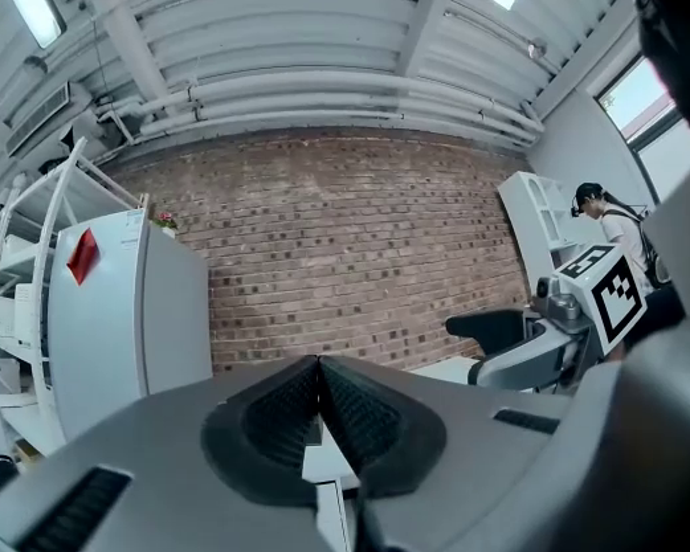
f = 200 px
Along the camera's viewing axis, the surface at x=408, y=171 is 4.5 ft out.
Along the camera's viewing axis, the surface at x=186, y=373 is 2.0 ft out.
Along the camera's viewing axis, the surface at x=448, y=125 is 4.7 ft out.
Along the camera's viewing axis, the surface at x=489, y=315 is 0.7 ft out.
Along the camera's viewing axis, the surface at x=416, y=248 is 4.2 ft out.
